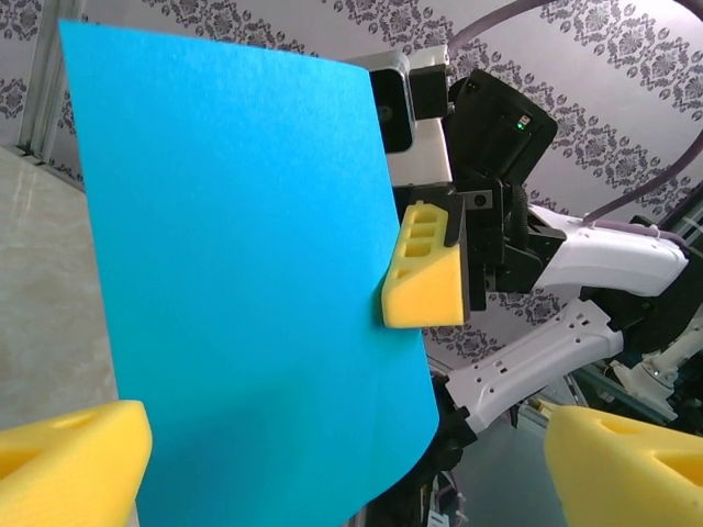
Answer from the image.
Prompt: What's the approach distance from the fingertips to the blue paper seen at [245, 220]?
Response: Around 4.6cm.

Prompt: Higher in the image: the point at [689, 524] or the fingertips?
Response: The fingertips.

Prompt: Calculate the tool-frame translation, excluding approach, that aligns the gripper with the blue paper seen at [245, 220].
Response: 2.9cm left, 3.0cm up.

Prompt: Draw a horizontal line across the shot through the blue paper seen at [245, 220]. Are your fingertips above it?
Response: No.

